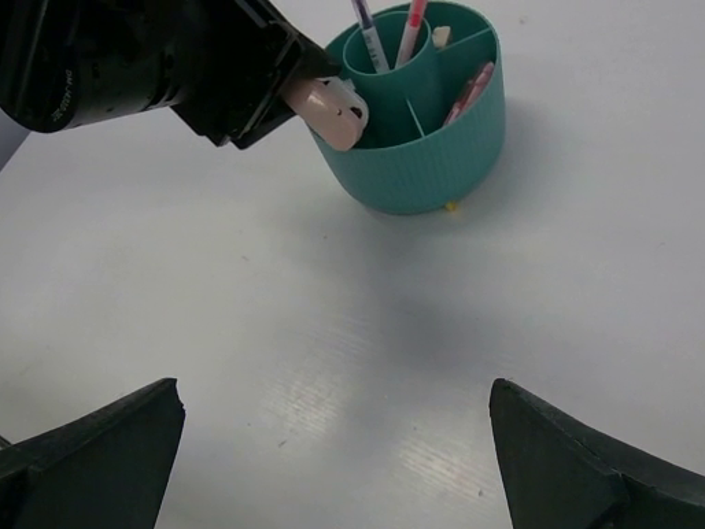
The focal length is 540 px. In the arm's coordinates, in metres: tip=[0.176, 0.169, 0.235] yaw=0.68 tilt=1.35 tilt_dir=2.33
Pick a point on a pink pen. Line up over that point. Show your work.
Pink pen: pixel (475, 85)
Spot straight below the gripper: (469, 506)
Gap right in the image ≈ 0.042 m
Gap up in the image ≈ 0.270 m
Image right, in the arm's axes = (cos(yaw), sin(yaw)) = (cos(0.68), sin(0.68)) = (0.778, 0.629)
Image up, in the arm's axes = (-sin(yaw), cos(yaw)) = (-0.629, 0.778)
Move = gap right × image right + gap up × image up = 0.042 × (0.778, 0.629) + 0.270 × (-0.629, 0.778) = (-0.137, 0.236) m
New position = tip + move = (0.176, 0.169) + (-0.137, 0.236) = (0.039, 0.405) m
Length of the move = √((-0.137)² + 0.236²) = 0.273 m
Lined up before the move (within 0.02 m)? 0.273 ≥ 0.02, so no
